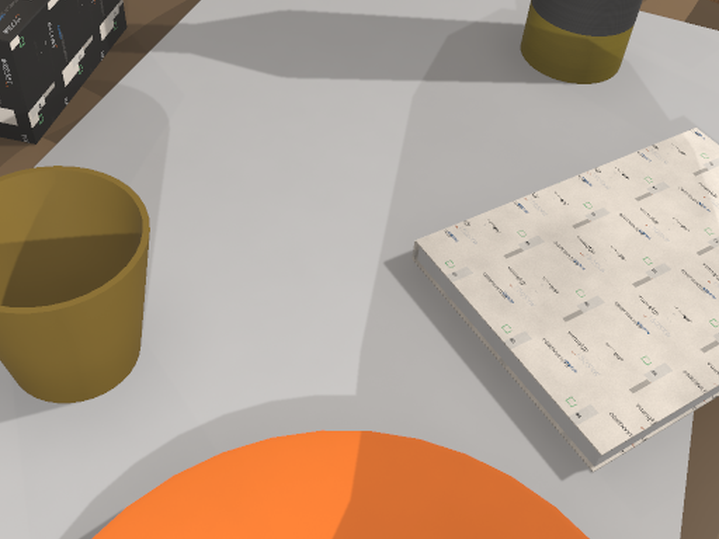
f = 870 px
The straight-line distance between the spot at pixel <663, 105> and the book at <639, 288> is 20.1 centimeters.
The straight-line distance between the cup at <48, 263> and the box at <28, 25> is 15.6 centimeters.
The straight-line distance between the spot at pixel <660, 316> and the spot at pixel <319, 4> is 36.5 centimeters.
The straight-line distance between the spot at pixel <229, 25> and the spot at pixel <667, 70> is 32.7 centimeters.
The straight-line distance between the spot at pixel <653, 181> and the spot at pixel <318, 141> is 21.1 centimeters.
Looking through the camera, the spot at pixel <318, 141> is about 55.5 centimeters away.
